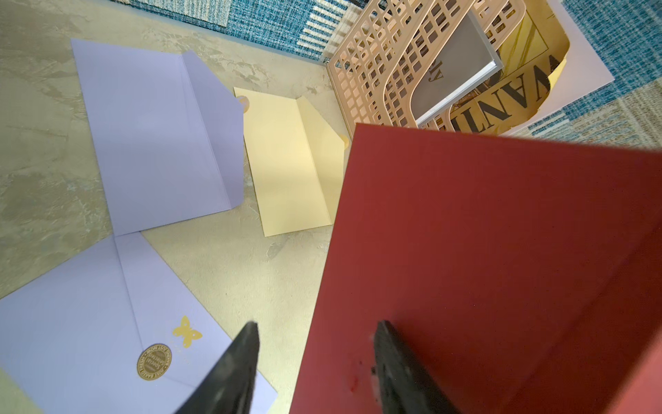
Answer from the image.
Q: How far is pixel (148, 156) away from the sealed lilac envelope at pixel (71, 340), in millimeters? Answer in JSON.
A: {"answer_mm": 164}
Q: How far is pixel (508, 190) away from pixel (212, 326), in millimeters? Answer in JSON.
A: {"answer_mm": 258}
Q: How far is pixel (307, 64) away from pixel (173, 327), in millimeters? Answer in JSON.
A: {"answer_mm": 463}
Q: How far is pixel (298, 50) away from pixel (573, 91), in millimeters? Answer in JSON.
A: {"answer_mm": 485}
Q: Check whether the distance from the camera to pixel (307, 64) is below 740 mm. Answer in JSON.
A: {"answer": true}
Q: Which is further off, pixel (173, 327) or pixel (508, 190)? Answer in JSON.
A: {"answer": "pixel (173, 327)"}
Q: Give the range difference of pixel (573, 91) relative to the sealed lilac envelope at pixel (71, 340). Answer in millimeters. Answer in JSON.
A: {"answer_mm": 204}
